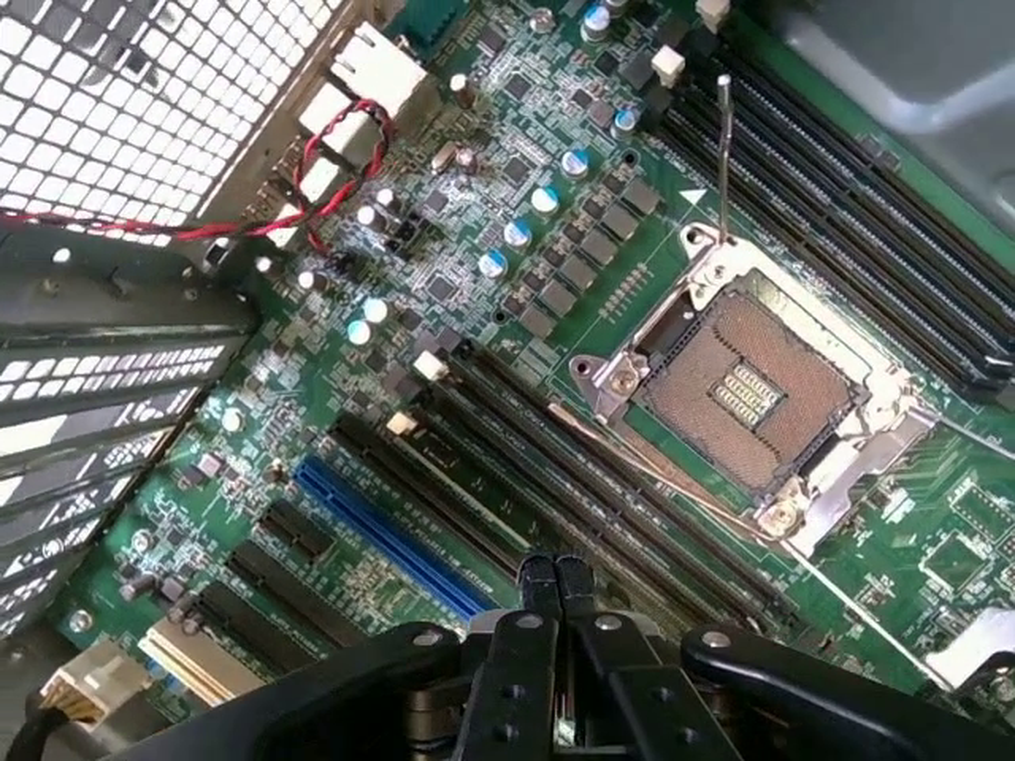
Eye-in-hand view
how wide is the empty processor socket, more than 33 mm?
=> Yes
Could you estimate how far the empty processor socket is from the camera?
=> The camera sees the empty processor socket at a depth of 206 mm.
